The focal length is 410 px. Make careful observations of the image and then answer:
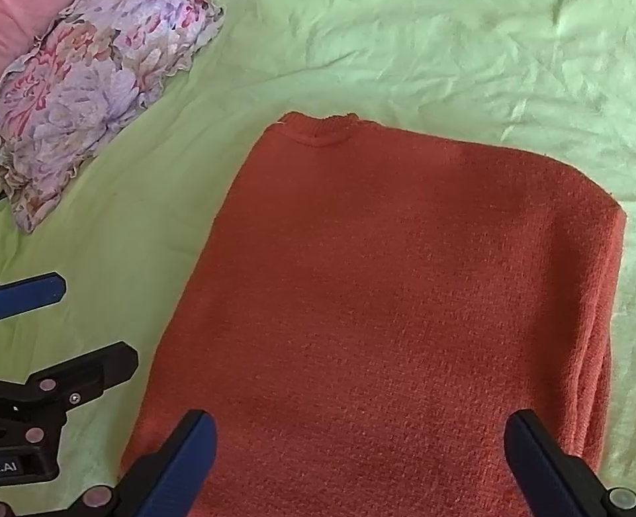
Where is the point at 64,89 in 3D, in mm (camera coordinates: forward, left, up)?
(458, 358, 244)

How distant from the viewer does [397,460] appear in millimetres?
142

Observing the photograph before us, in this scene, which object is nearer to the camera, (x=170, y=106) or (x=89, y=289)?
(x=89, y=289)

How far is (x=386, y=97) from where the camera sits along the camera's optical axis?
0.317 m

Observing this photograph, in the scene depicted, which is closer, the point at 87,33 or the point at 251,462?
the point at 251,462

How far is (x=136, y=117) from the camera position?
19.96 inches

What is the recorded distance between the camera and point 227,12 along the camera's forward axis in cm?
46.7

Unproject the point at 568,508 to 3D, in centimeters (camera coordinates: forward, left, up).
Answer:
(5.7, -4.8, -4.7)

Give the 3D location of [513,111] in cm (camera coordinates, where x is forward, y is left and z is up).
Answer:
(25.8, -13.7, 11.0)

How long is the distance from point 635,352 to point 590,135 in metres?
0.152

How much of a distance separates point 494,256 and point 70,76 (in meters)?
0.580

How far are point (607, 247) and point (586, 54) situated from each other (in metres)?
0.193

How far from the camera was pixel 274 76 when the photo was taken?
39.8 centimetres

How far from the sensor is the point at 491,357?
15.2cm

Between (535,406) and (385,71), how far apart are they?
0.300 metres

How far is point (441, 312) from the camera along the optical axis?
0.555 ft

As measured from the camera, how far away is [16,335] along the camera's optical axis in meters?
0.362

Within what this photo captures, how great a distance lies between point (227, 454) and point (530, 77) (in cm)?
32.0

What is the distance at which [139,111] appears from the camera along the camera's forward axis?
51.5 centimetres

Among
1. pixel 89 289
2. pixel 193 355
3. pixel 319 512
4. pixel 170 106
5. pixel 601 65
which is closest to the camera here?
pixel 319 512

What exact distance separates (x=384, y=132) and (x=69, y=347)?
316mm

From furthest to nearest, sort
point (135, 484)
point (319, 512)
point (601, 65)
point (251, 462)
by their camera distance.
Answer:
1. point (601, 65)
2. point (251, 462)
3. point (319, 512)
4. point (135, 484)

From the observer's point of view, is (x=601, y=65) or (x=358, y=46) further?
(x=358, y=46)
